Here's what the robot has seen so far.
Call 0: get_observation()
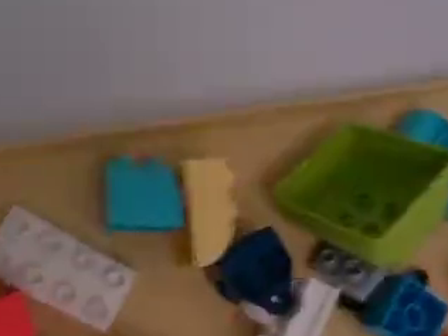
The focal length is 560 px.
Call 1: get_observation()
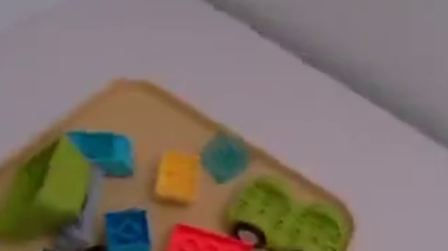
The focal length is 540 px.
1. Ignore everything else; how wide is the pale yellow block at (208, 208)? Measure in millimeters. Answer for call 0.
24
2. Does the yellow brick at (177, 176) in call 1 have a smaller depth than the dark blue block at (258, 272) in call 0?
no
